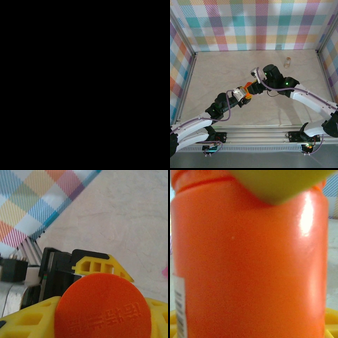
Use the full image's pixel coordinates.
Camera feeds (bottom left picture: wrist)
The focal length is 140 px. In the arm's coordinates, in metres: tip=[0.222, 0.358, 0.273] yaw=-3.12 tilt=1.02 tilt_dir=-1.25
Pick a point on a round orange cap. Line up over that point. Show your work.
Round orange cap: at (103, 309)
Where the gripper would land: (95, 305)
Error right in the picture ≈ 0.014 m
Error up in the picture ≈ -0.005 m
Picture right, in the arm's axes = (cos(yaw), sin(yaw)) = (cos(-3.12), sin(-3.12)) = (-1.000, -0.022)
Picture up, in the arm's axes = (-sin(yaw), cos(yaw)) = (0.022, -1.000)
Move = error right × picture right + error up × picture up = 0.014 × (-1.000, -0.022) + (-0.005) × (0.022, -1.000) = (-0.014, 0.005) m
Target = tip + move = (0.222, 0.358) + (-0.014, 0.005) = (0.208, 0.363) m
Length of the move = √((-0.014)² + 0.005²) = 0.015 m
Lined up to begin with (within 0.02 m)? 0.015 < 0.02, so yes
